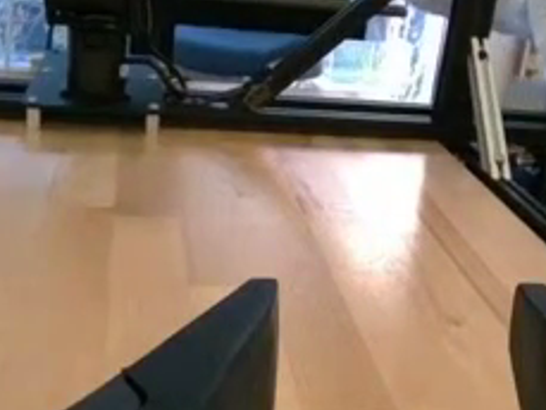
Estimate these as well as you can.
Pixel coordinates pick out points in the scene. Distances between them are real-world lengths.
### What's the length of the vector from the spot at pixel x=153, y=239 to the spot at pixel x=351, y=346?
6.7 inches

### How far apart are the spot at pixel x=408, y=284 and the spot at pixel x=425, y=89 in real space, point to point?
16.1 inches

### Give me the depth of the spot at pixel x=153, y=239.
21.2 inches

